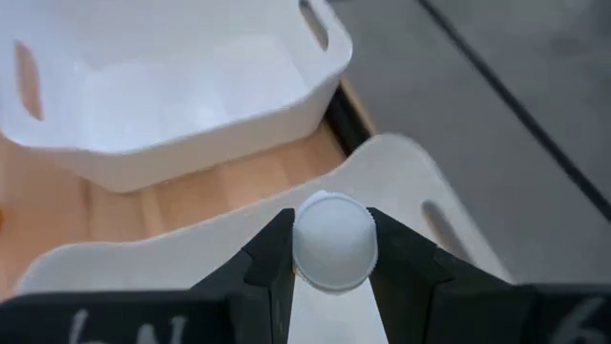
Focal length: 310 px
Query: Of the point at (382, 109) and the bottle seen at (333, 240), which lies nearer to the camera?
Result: The bottle seen at (333, 240).
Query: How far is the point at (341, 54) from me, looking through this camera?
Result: 0.212 metres.
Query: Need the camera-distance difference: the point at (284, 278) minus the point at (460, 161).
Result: -1.001 metres.
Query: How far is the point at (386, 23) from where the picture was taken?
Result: 1.384 metres.
